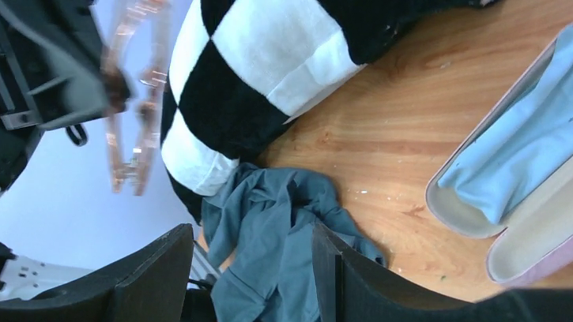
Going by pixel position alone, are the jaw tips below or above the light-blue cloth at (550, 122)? Below
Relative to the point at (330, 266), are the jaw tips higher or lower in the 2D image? Higher
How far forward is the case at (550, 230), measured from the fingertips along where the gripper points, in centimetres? 4.2 cm
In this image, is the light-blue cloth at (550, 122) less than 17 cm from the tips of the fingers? No
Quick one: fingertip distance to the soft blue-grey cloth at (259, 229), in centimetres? 35.9 cm
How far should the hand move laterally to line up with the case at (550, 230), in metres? 0.196 m right
